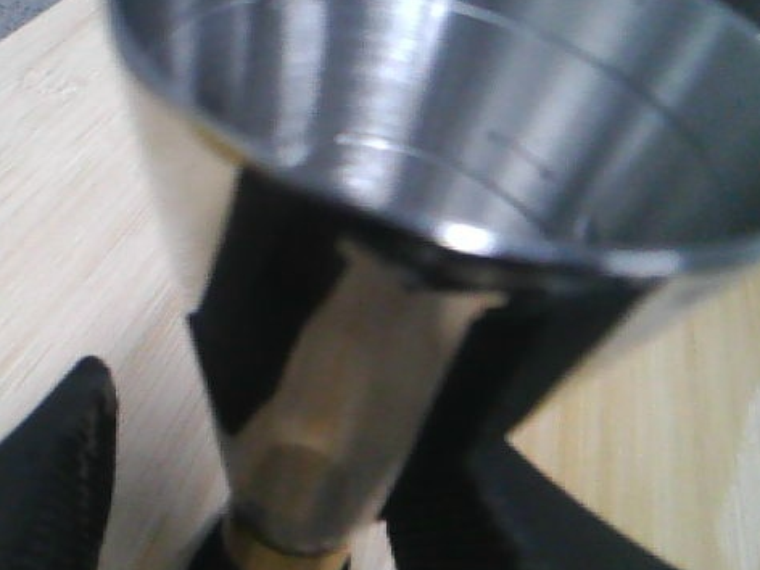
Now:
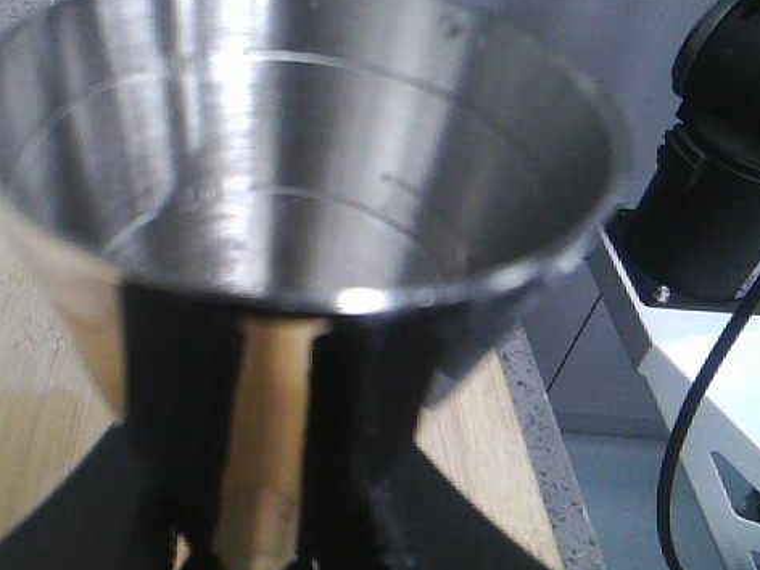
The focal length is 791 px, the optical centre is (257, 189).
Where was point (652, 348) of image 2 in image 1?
out of view
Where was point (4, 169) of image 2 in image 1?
moved
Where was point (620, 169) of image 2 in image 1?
moved
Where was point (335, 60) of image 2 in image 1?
moved
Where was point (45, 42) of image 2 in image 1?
moved
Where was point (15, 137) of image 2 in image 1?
moved
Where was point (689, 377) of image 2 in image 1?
out of view
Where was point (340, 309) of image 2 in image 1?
moved
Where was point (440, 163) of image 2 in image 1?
moved
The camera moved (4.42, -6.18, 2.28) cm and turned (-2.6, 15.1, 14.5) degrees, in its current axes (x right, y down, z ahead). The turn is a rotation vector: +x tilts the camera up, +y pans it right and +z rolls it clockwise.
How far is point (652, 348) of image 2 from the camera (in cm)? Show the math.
Match in image 1: out of view, so can't triangulate
Depth by eye ≈ 41.2 cm
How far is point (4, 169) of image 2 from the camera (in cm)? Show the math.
Match in image 1: it moved, so can't triangulate
Depth by eye ≈ 8.7 cm
